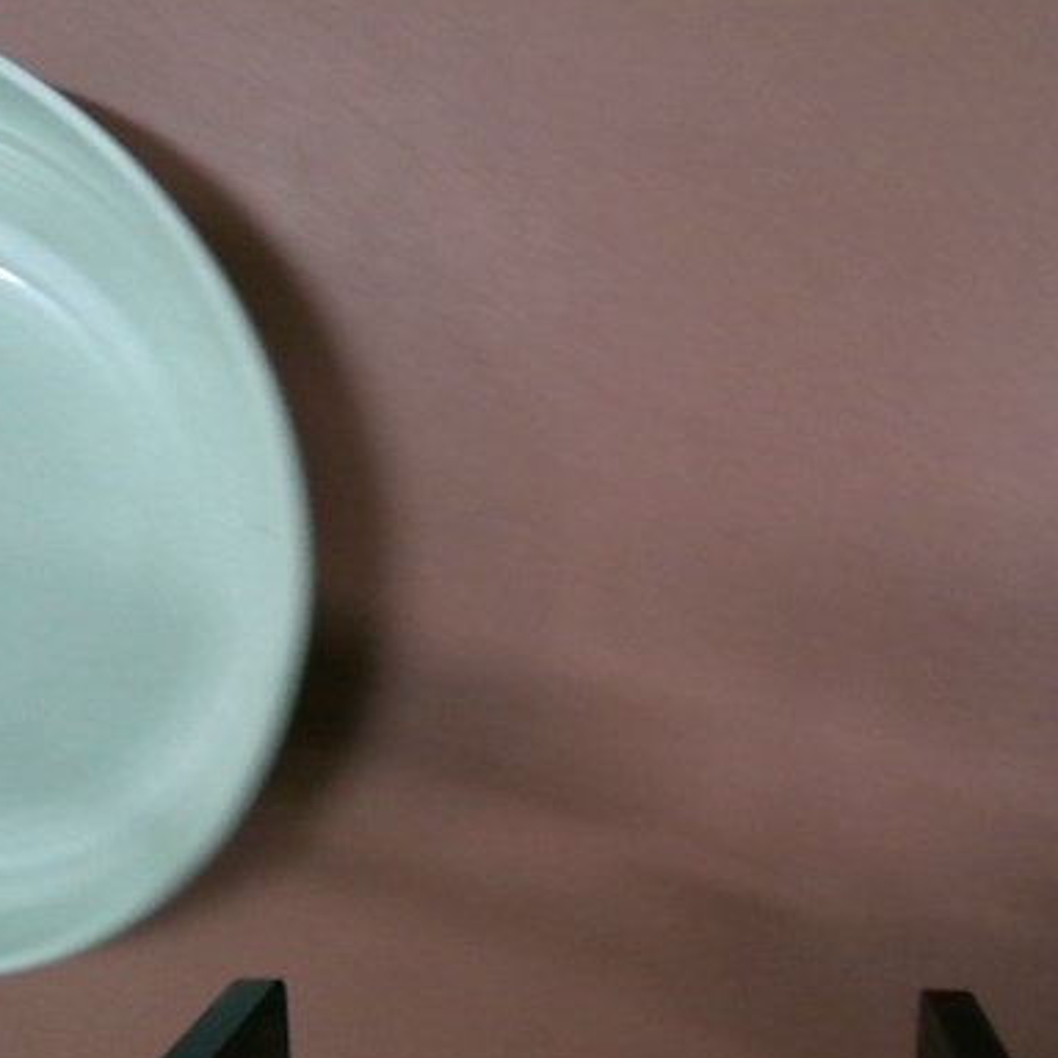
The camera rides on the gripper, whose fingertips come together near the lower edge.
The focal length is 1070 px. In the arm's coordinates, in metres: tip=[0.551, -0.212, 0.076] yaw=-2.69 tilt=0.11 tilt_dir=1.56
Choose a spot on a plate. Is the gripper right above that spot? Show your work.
Plate: pixel (4, 523)
Spot straight below the gripper: (644, 850)
Error right in the picture ≈ -0.140 m
Error up in the picture ≈ 0.077 m
Picture right, in the arm's axes = (cos(yaw), sin(yaw)) = (cos(-2.69), sin(-2.69)) = (-0.900, -0.436)
Picture up, in the arm's axes = (-sin(yaw), cos(yaw)) = (0.436, -0.900)
Move = error right · picture right + error up · picture up = -0.140 · (-0.900, -0.436) + 0.077 · (0.436, -0.900) = (0.160, -0.008) m
New position = tip + move = (0.551, -0.212) + (0.160, -0.008) = (0.711, -0.220) m
Distance to move = √(0.160² + (-0.008)²) = 0.160 m
Lined up (within 0.02 m)? 0.160 ≥ 0.02, so no
